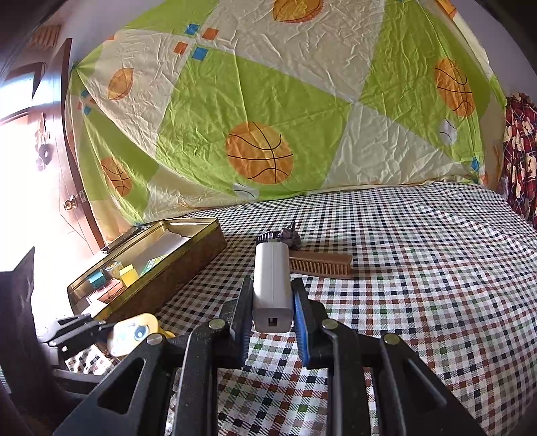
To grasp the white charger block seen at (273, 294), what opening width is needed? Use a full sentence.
Measured across, the white charger block seen at (273, 294) comes to 2.0 cm.
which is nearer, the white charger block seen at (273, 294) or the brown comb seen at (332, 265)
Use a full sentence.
Of the white charger block seen at (273, 294) and the brown comb seen at (332, 265), the shallower in depth is the white charger block.
